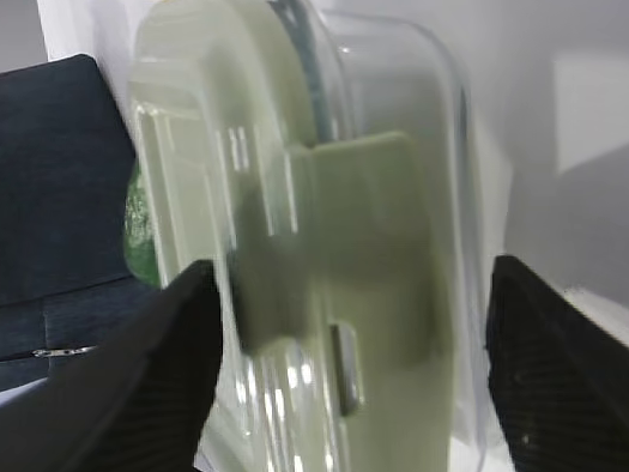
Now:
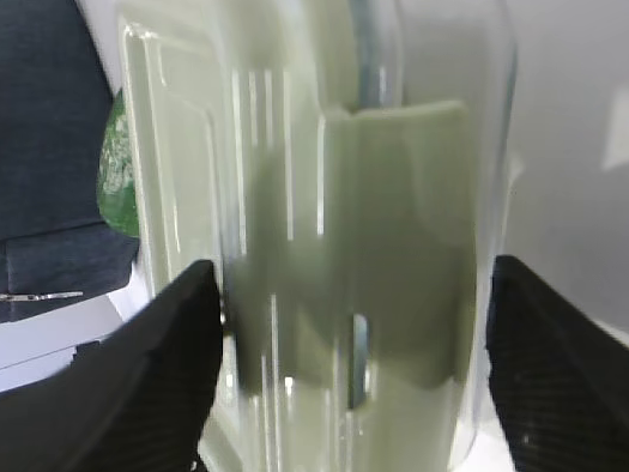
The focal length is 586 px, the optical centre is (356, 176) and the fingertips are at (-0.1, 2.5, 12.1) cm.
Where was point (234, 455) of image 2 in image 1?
out of view
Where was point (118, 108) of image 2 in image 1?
[136, 165]
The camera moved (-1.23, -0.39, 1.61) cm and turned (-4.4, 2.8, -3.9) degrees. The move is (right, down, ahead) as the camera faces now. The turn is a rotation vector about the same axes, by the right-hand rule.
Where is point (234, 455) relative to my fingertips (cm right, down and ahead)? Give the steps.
Match in image 1: out of view, so can't triangulate
Estimated depth ~ 13.5 cm
Right of the camera = (x - centre x) * depth / focal length = (234 - 356) * 13.5 / 586 = -2.8 cm
Down from the camera = (y - centre y) * depth / focal length = (455 - 176) * 13.5 / 586 = 6.4 cm
From the fingertips = (right, down, depth) - fingertips = (-2.8, 6.4, 13.5) - (-0.1, 2.5, 12.1) = (-2.7, 3.9, 1.4) cm
Between the fingers? no
